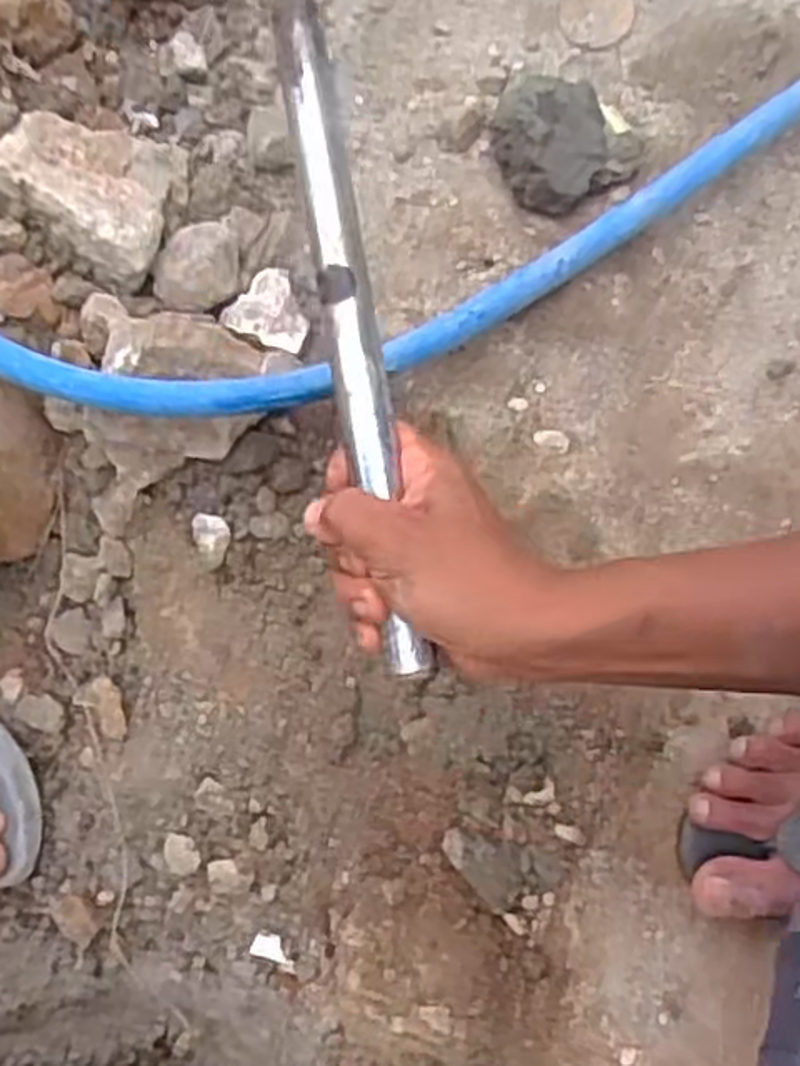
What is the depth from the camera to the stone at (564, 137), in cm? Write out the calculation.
Opposite edges: (487, 146), (643, 146)
Real span across the view ~ 11.0 cm
Span in pixels = 643 - 487 = 156 px
Focal length ~ 1040 px
Distance from the camera = focal length * real span / span in pixels = 1040 * 11.0 / 156 = 73.3 cm
